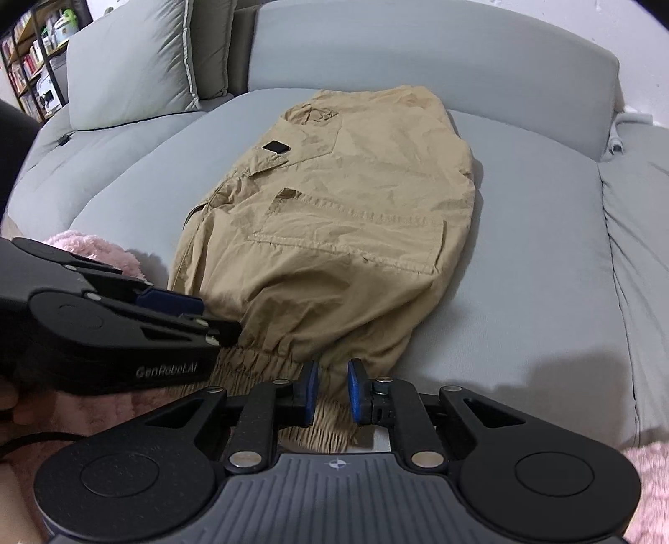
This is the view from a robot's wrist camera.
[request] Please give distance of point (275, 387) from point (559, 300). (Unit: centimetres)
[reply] Roughly 29 cm.
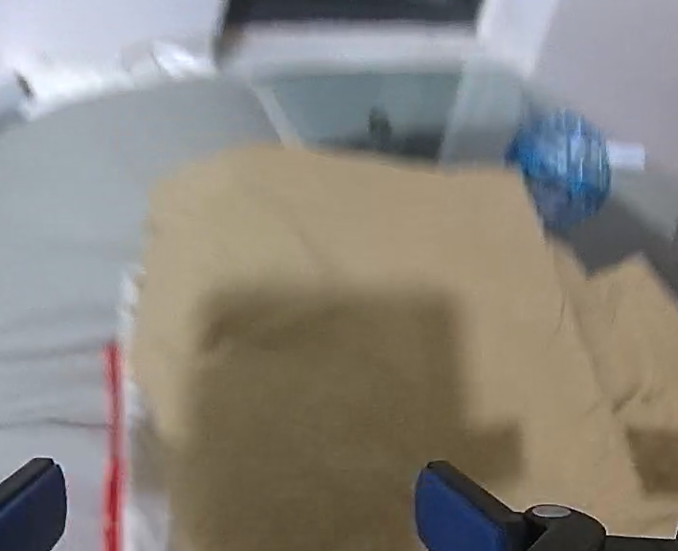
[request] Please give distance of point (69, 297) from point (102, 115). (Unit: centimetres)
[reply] Roughly 15 cm.
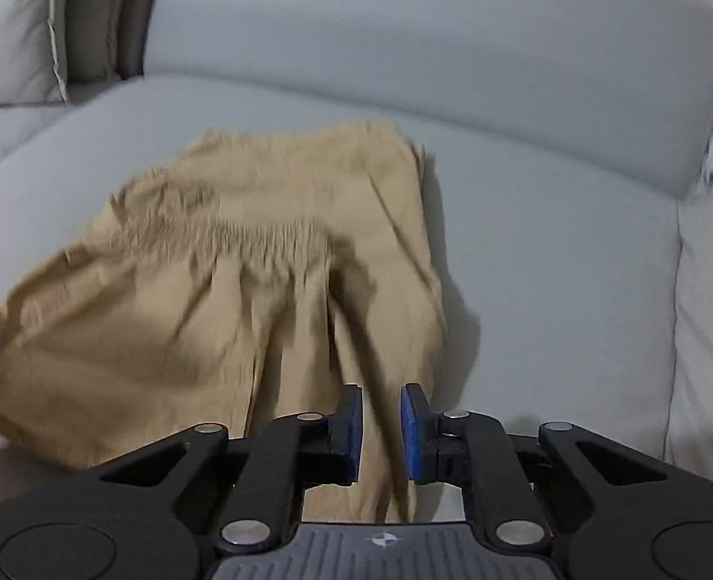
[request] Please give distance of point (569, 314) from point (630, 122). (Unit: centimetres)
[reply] Roughly 31 cm.
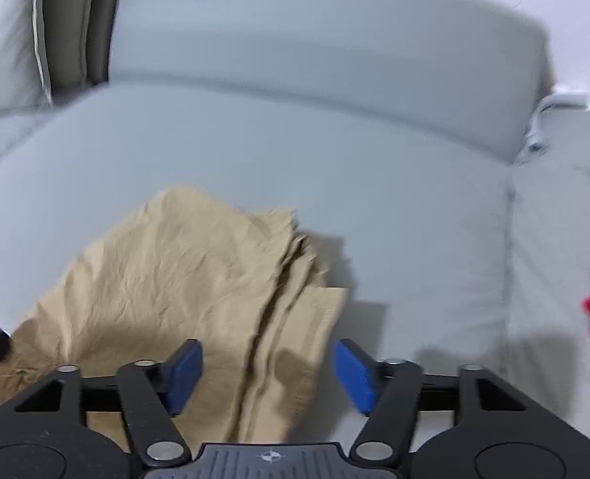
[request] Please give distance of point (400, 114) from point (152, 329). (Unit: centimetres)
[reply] Roughly 52 cm.
